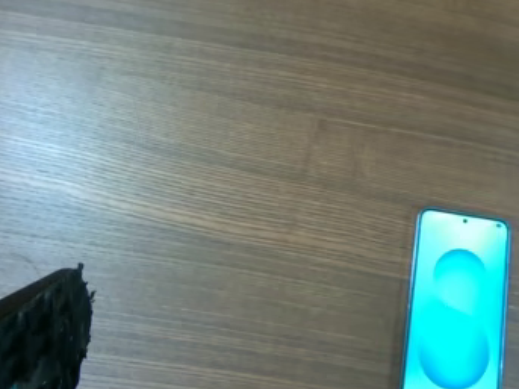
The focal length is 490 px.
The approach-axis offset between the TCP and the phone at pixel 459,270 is 20.2 cm.
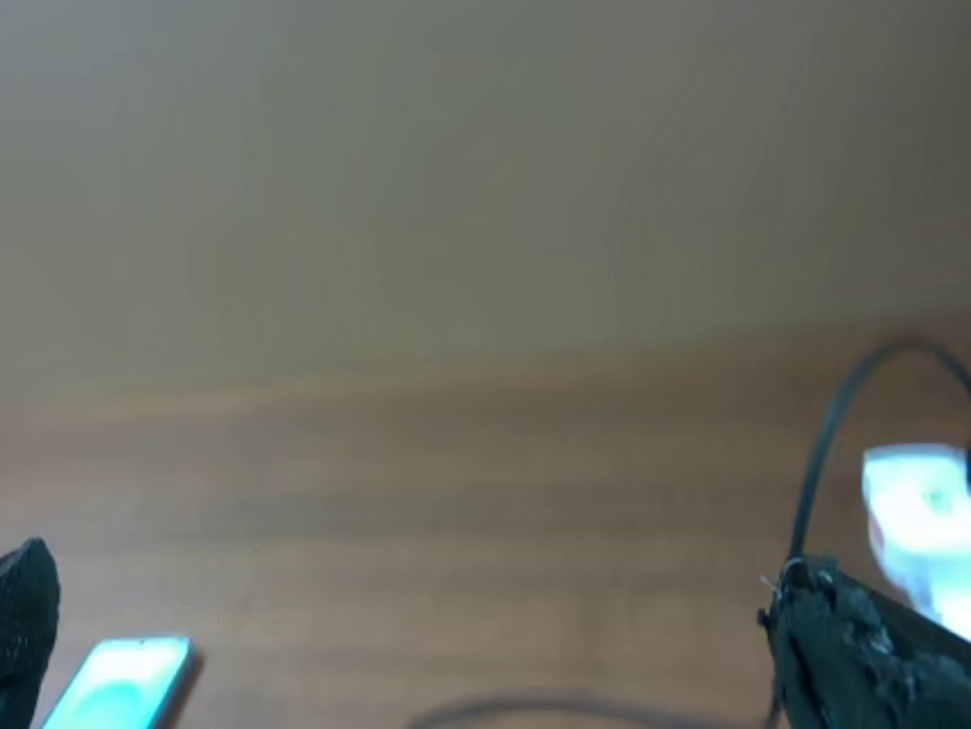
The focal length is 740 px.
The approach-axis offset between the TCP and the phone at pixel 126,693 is 20.6 cm.
